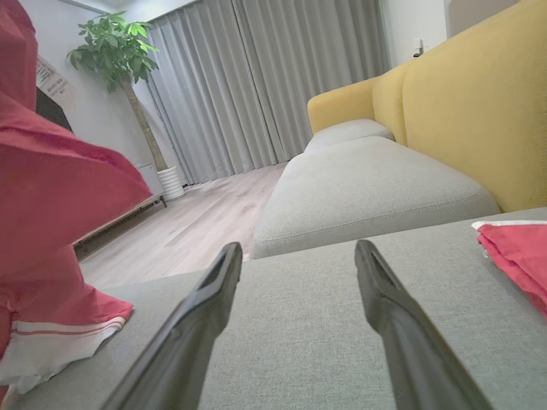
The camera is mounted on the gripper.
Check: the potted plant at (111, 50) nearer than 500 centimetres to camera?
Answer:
yes
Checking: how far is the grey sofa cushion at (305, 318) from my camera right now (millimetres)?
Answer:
about 278 millimetres
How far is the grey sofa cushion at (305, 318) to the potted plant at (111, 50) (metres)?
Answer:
about 3.472 metres
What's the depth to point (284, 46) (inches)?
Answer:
about 132.3 inches
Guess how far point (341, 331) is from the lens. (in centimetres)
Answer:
about 24.7 centimetres
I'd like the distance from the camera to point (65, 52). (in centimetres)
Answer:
about 279.2 centimetres
